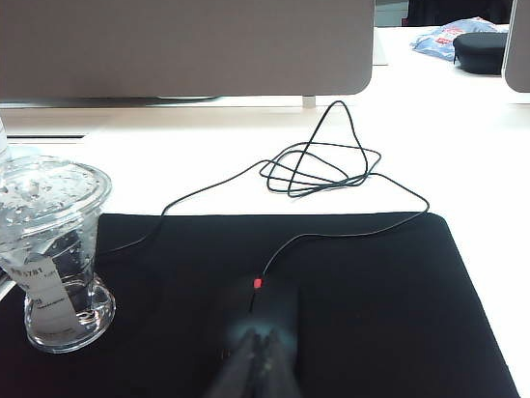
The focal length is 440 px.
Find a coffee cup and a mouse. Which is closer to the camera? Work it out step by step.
Coffee cup: at (54, 252), depth: about 24.8 cm
Mouse: at (261, 308), depth: about 27.9 cm
Depths: 24.8 < 27.9
Closer to the camera: coffee cup
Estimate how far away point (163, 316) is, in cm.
31.7
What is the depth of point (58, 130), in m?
0.668
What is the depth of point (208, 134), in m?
0.635
